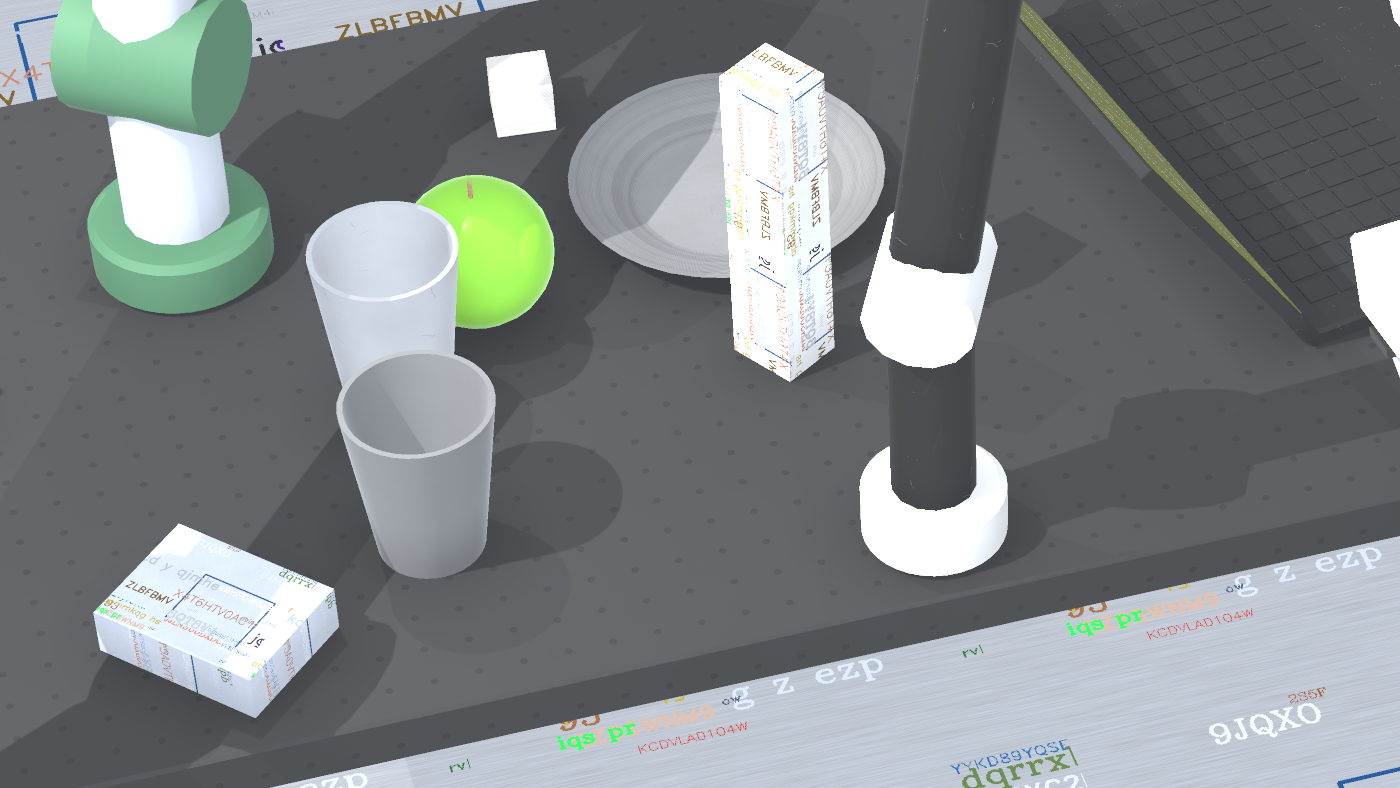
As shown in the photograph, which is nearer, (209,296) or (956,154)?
(956,154)

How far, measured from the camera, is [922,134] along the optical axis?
2.306m

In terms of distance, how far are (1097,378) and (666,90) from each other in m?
0.323

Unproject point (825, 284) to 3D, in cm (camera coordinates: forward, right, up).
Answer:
(257.5, 6.6, 5.7)

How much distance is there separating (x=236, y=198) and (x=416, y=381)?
233 millimetres

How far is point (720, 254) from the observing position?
2664 millimetres

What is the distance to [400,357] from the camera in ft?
8.138

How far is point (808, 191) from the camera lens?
2522 millimetres

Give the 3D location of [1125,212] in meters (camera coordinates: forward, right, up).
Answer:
(2.681, 0.232, 0.099)

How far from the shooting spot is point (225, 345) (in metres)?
2.636

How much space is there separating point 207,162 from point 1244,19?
599 mm

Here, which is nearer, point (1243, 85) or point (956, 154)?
point (956, 154)

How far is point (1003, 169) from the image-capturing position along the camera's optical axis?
106.78 inches

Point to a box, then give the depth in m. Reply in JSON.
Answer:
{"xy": [777, 210], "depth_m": 2.514}

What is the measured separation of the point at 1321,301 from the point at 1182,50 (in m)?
0.222

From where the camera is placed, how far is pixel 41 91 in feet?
13.529

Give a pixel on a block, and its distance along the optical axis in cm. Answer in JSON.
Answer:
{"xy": [521, 93], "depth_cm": 273.3}

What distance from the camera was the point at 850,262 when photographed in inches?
104.77

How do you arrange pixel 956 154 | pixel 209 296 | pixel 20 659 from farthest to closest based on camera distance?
pixel 209 296
pixel 20 659
pixel 956 154
